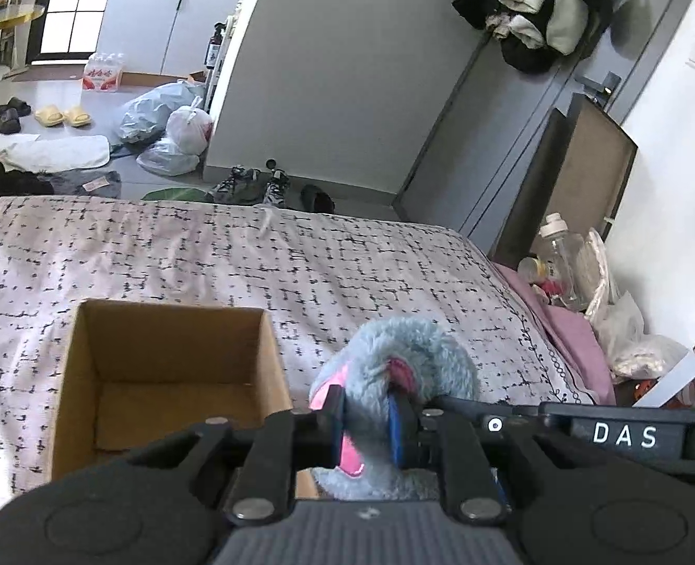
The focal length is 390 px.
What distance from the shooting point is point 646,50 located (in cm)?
76.5

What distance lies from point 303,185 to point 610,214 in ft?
3.974

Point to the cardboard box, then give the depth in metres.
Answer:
[164, 372], 0.309 metres

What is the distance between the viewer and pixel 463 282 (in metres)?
0.641

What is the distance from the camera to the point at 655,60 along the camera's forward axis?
74.5 cm

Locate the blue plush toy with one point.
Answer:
[404,356]

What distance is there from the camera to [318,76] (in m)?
1.348

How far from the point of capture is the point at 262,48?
1.200 m

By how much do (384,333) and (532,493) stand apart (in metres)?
0.099

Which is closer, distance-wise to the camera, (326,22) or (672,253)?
(672,253)

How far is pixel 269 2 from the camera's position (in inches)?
42.25

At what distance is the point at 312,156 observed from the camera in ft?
5.271

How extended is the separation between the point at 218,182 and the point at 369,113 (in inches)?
27.14

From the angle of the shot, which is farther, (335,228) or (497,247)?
(497,247)

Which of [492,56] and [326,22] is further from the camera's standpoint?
[492,56]

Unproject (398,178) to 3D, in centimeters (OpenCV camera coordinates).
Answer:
(24.1, -50.4, 182.9)

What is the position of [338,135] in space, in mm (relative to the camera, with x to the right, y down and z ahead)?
(-42, -625, 1571)

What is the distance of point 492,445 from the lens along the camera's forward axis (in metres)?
0.086

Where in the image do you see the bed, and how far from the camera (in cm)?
[269,266], 51.7 cm

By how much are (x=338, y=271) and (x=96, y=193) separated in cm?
112.8
